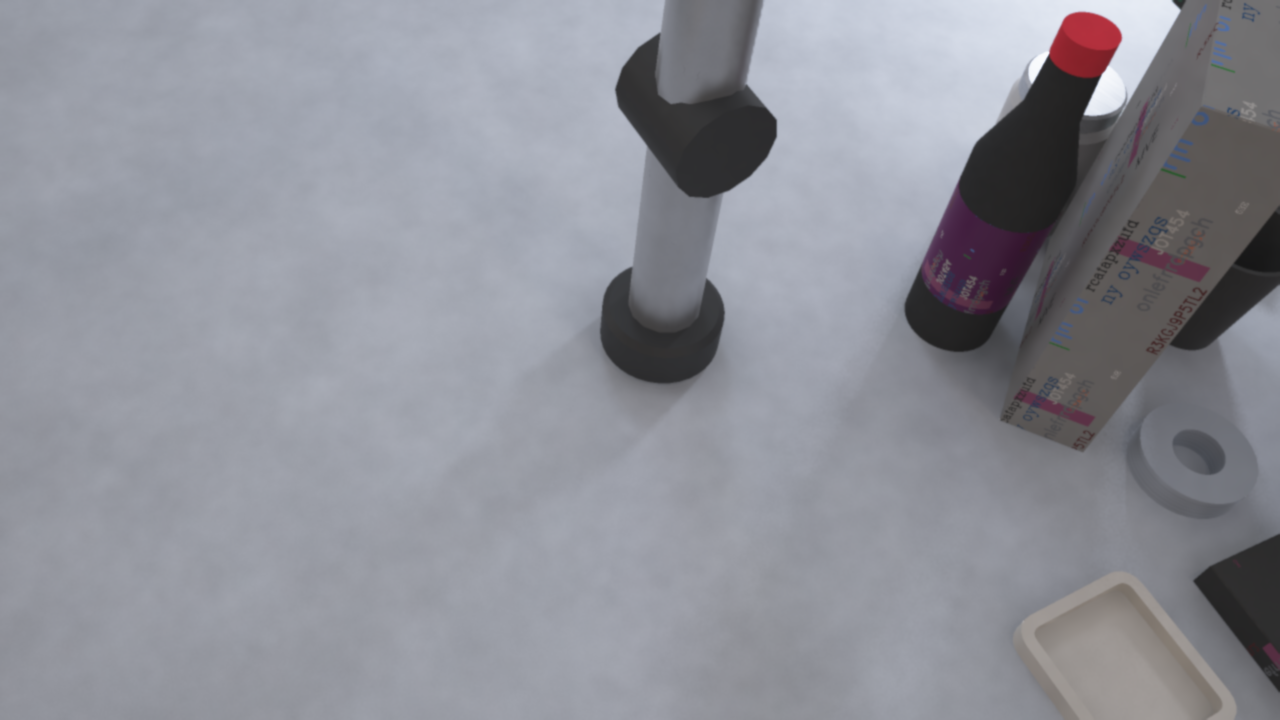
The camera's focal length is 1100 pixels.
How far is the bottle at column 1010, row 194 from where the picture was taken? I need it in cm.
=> about 60.6 cm
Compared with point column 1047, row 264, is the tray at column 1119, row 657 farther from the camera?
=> nope
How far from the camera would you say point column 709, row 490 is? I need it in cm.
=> about 64.3 cm
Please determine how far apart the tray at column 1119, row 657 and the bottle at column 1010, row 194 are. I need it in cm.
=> about 25.9 cm
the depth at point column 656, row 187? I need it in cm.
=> about 57.4 cm
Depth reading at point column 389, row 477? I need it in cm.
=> about 63.1 cm
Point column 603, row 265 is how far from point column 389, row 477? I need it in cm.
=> about 20.6 cm
